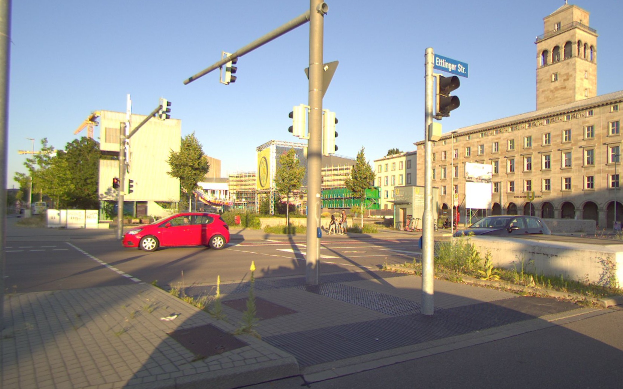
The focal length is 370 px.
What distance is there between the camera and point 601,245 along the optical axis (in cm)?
707

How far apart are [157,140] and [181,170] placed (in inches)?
1121

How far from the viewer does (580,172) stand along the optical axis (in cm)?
6219

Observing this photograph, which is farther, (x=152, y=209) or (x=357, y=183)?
(x=152, y=209)

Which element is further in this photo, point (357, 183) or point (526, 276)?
point (357, 183)

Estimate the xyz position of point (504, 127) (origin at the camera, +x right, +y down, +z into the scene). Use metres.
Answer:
(39.92, -13.23, 75.28)

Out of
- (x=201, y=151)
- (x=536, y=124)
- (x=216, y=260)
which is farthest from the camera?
(x=536, y=124)

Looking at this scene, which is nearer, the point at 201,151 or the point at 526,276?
the point at 526,276

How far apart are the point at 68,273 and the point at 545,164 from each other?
77462mm

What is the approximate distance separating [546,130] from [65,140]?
9526cm

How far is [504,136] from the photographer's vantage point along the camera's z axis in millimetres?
75325

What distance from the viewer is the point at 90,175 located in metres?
77.1

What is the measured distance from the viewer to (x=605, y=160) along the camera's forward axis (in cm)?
5893

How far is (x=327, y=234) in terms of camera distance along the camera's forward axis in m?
26.9

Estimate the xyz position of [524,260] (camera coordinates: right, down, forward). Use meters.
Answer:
(4.48, 1.35, 7.62)

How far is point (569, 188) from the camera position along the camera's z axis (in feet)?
207

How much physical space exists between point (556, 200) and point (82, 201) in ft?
301

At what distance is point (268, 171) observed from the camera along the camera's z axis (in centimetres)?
4447

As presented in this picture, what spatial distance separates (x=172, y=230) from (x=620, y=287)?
13352 millimetres

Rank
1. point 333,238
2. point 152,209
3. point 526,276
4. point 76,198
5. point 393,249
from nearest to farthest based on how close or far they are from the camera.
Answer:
point 526,276 < point 393,249 < point 333,238 < point 152,209 < point 76,198

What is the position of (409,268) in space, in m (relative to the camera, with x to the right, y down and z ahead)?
(2.36, 1.71, 8.76)

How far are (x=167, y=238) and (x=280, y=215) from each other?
24.2 m

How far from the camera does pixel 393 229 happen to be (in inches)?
1405
